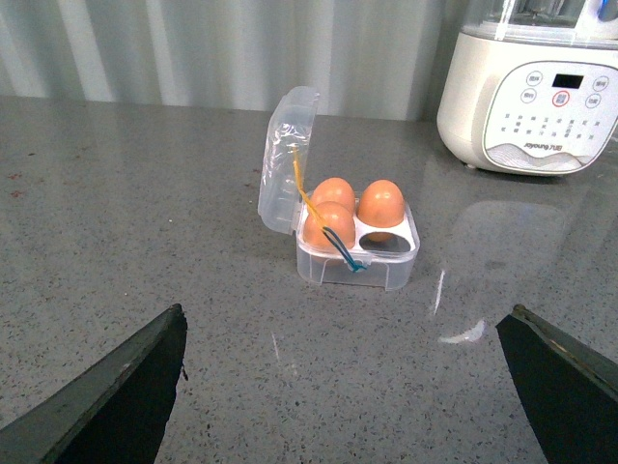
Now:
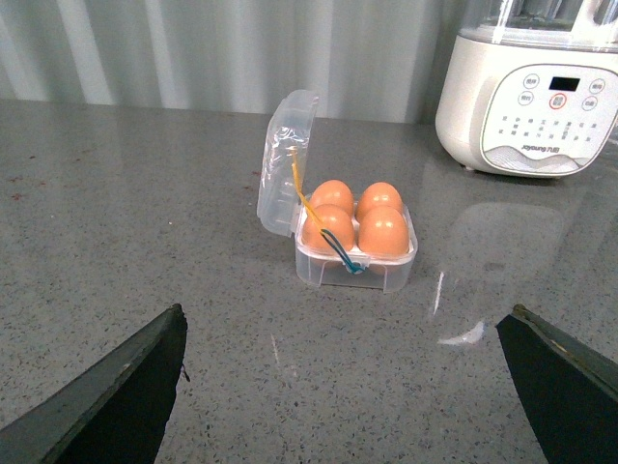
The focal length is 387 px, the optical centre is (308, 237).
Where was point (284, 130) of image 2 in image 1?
[285, 126]
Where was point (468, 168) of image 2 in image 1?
[470, 166]
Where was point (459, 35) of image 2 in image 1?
[461, 31]
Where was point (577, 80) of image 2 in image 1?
[581, 77]
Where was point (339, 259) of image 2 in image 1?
[340, 257]
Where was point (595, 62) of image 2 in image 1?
[599, 59]
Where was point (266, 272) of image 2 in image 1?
[267, 270]
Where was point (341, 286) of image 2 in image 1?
[342, 284]
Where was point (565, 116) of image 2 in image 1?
[568, 114]
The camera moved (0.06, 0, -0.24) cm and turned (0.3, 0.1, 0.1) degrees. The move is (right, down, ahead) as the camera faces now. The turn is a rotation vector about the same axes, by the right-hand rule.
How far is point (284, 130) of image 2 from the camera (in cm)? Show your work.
In image 1: (285, 126)
Lens distortion: small
With the camera's turn undone = (285, 126) rotated by (-0.3, -0.1, -0.1) degrees = (284, 128)
Disparity in y = 128 − 130 = -2 px, too small to triangulate
Estimated depth ≈ 26.4 cm
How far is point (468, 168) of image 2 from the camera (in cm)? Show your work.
In image 1: (470, 166)
Lens distortion: small
With the camera's turn undone = (470, 166) rotated by (-0.3, -0.1, -0.1) degrees = (469, 168)
Disparity in x = 469 − 468 = 1 px, too small to triangulate
Estimated depth ≈ 55.2 cm
